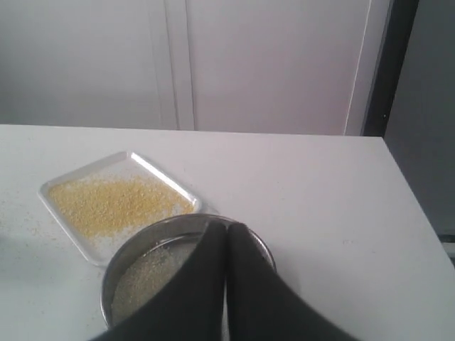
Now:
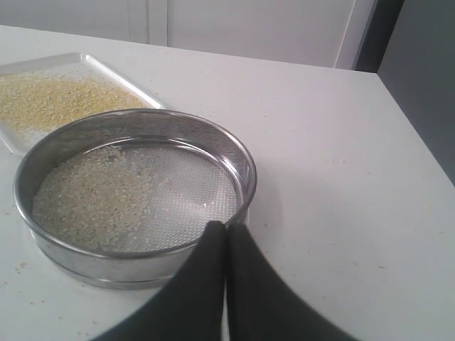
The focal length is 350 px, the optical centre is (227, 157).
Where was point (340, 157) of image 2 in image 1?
[350, 237]
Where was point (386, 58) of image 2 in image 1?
[392, 112]
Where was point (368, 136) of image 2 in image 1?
[375, 212]
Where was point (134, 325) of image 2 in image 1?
on the gripper
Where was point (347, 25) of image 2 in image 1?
[354, 82]
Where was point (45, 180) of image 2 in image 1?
[117, 286]
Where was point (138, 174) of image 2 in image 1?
hidden
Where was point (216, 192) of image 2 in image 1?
hidden
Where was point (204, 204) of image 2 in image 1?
hidden
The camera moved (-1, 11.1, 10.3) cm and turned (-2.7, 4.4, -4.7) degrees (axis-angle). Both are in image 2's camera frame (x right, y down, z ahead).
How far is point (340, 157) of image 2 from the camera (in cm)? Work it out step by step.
Match in image 1: (350, 237)
Lens distortion: small
With the camera's turn undone = (350, 237) rotated by (2.7, -4.4, 4.7) degrees = (313, 227)
Disparity in y = 227 - 157 = 70 px
Pixels from centre = 227 - 157 = 70 px
Depth = (focal length × move down - pixels from centre × move ahead) / disparity = (350 × 11.1 - 70 × 10.3) / 70 = (3885 - 721) / 70 = 3164 / 70 = 45.2 cm
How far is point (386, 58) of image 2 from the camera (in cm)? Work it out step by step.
Match in image 1: (392, 112)
Lens distortion: small
With the camera's turn undone = (392, 112) rotated by (2.7, -4.4, 4.7) degrees = (365, 109)
Disparity in y = 109 - 58 = 51 px
Pixels from centre = 109 - 157 = -48 px
Depth = (focal length × move down - pixels from centre × move ahead) / disparity = (350 × 11.1 - (-48) × 10.3) / 51 = (3885 - (-494.4)) / 51 = 4379.4 / 51 = 85.9 cm
